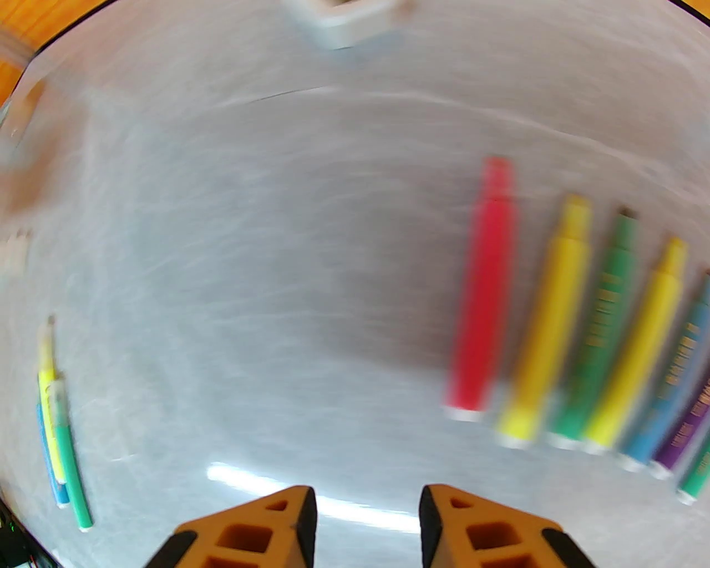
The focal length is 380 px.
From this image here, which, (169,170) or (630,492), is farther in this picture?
(169,170)

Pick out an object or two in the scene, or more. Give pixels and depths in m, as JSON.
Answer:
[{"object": "red pen", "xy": [483, 299], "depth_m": 0.153}]

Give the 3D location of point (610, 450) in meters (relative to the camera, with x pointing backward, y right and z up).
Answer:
(-0.147, 0.131, -0.075)

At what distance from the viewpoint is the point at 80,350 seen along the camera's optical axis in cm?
21.0

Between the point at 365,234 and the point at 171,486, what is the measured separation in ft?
0.626

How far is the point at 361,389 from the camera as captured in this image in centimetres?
17.2

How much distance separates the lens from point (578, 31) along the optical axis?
159mm

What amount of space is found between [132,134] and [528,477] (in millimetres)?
334

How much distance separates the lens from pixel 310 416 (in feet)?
0.578

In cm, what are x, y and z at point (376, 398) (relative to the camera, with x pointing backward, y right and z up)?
(-17.1, 0.9, -4.4)

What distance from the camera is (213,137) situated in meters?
0.197

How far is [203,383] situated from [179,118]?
17.3cm

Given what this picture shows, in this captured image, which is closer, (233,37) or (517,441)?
(517,441)

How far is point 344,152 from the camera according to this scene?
181 millimetres

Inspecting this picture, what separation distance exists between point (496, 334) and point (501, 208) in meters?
0.056

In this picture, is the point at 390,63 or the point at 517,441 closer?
the point at 517,441

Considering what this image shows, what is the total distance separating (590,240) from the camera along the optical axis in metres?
0.156

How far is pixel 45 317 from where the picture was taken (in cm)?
22.2
